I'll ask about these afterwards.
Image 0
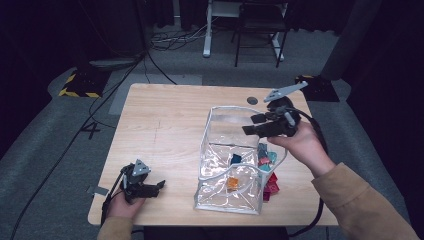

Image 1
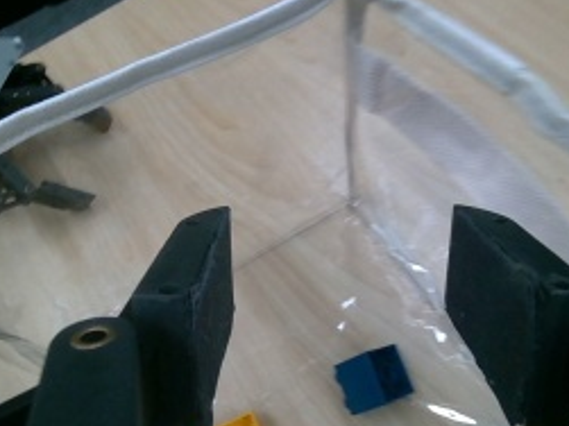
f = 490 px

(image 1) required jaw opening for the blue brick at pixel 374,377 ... 0.040 m
